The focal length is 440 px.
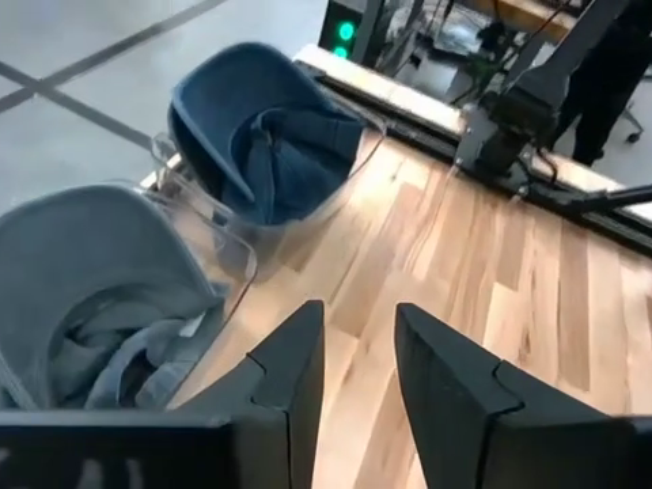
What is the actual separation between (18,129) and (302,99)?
175.1 cm

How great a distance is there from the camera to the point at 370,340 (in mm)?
491

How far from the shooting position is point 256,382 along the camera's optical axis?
65mm

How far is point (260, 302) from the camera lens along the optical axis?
19.29 inches

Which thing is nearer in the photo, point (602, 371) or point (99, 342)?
point (99, 342)

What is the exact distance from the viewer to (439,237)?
2.088 ft

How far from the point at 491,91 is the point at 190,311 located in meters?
0.56

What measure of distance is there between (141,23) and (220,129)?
99.65 inches

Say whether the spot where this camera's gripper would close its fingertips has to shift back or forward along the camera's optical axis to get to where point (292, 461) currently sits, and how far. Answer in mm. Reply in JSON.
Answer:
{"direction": "back", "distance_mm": 48}

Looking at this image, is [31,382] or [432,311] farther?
[432,311]

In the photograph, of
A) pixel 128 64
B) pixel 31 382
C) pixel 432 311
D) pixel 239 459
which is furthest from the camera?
pixel 128 64

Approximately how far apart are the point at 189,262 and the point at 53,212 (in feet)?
0.35

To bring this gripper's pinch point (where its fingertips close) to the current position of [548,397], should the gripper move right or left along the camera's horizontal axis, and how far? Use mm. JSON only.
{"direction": "right", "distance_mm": 21}

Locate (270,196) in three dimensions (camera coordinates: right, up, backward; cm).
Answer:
(-5.7, 5.0, -46.2)

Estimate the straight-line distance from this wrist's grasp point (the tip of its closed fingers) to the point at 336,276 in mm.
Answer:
432

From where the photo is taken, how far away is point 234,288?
0.49 m

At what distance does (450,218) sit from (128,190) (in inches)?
18.62

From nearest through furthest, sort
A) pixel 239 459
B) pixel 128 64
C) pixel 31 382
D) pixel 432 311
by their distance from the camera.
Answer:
pixel 239 459, pixel 31 382, pixel 432 311, pixel 128 64

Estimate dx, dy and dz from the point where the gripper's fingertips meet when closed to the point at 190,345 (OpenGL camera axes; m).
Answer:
(-0.124, -0.065, -0.259)

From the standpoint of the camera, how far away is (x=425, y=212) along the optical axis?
2.180 ft

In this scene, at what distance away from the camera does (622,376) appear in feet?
1.79

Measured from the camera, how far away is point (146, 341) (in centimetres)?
34.0

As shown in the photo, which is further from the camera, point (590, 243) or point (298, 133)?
point (590, 243)

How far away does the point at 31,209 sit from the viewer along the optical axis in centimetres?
31.7

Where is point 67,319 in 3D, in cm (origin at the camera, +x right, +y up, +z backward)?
(-19.9, -5.8, -33.7)

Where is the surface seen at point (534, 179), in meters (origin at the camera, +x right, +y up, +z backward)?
(0.360, 0.112, -0.755)

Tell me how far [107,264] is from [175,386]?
11.6cm
